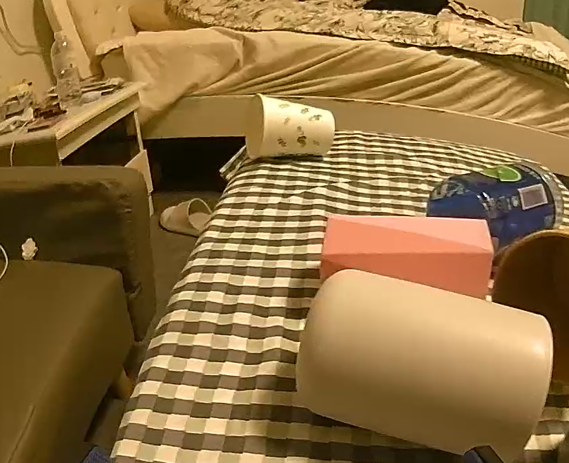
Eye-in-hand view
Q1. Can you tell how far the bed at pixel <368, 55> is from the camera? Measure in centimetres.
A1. Somewhere near 117.1 centimetres.

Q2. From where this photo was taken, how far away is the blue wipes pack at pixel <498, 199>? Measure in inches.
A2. Close to 10.5 inches.

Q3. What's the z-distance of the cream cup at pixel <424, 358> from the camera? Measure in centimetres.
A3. That's 14.6 centimetres.

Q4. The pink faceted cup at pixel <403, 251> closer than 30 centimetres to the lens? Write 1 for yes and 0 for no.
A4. 1

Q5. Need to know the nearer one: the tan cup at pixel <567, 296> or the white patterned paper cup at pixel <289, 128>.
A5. The tan cup is closer to the camera.

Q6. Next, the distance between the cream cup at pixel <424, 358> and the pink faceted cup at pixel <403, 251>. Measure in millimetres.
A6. They're about 85 millimetres apart.

